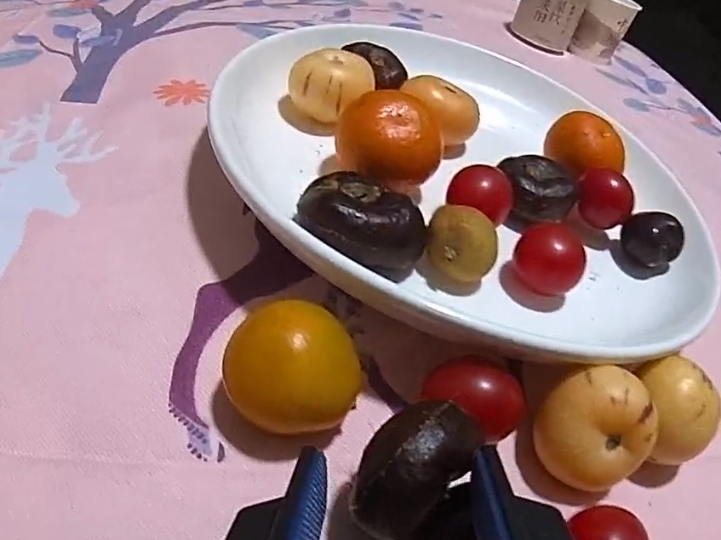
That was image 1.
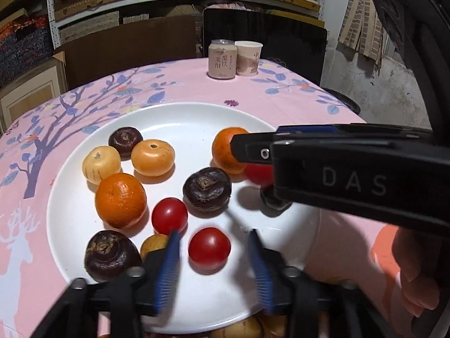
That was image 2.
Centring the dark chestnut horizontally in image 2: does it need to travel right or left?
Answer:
right
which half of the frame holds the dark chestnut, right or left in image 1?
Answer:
right
